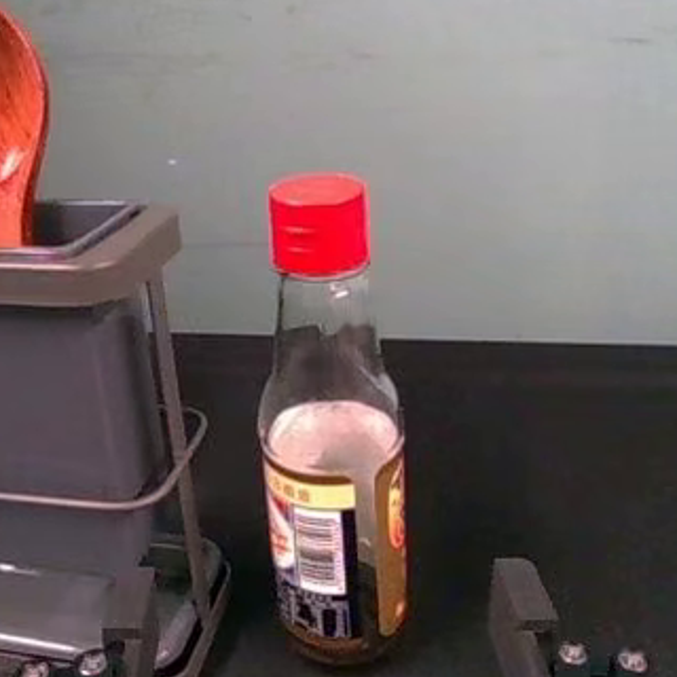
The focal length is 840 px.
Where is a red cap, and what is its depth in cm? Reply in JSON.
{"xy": [318, 212], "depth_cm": 23.0}
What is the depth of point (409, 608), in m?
0.327
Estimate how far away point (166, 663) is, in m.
0.285
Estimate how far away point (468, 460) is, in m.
0.404
